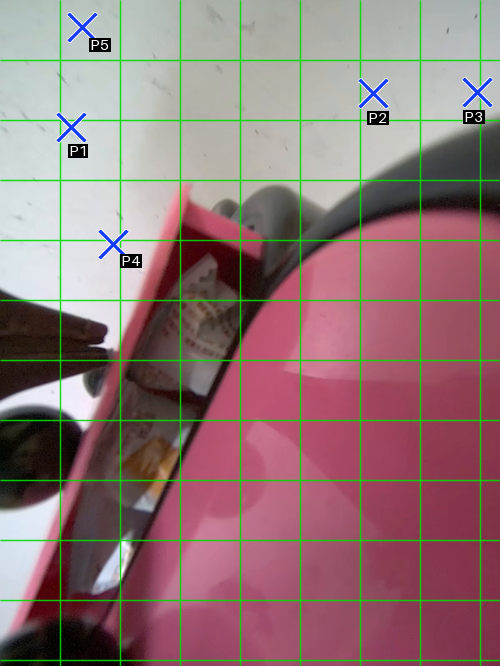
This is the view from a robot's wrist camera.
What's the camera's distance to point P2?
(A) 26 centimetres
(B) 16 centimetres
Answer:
(B)
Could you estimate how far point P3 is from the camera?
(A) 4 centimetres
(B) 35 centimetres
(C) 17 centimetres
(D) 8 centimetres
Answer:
(C)
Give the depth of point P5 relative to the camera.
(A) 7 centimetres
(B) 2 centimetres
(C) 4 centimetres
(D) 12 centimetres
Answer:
(D)
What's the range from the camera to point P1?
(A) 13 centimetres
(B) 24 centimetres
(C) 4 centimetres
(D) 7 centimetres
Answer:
(A)
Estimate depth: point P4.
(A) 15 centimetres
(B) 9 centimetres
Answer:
(A)
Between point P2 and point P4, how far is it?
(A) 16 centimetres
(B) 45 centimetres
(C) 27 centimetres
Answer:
(A)
